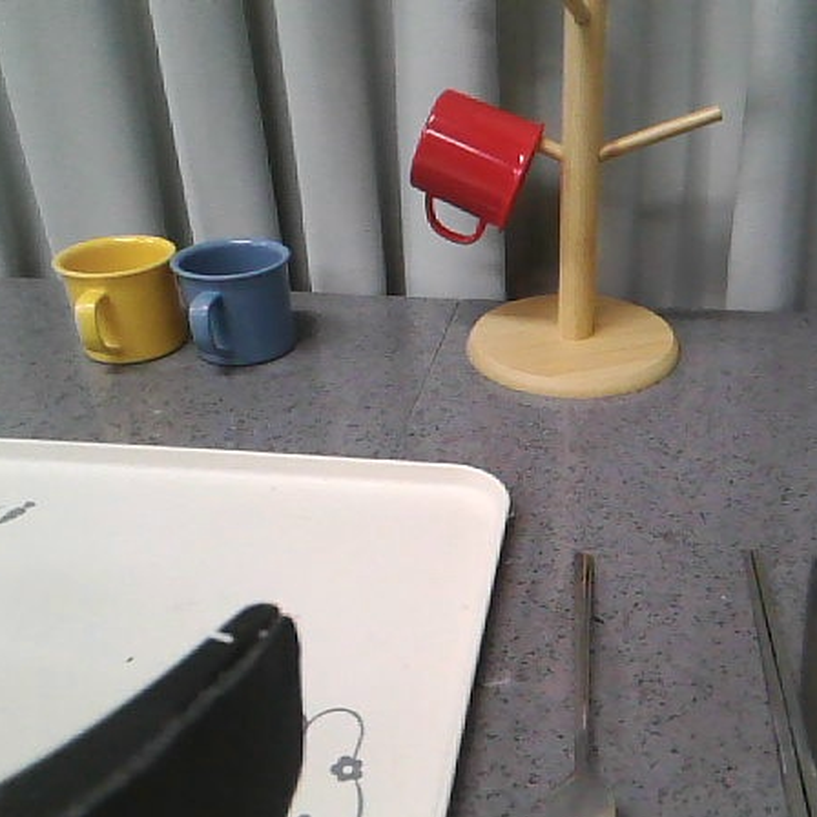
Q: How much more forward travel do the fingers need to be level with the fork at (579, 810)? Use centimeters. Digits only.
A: 15
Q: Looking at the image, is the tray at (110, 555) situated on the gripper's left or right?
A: left
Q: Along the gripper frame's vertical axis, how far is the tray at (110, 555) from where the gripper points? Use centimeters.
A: 14 down
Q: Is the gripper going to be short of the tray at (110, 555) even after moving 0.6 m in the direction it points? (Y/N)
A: N
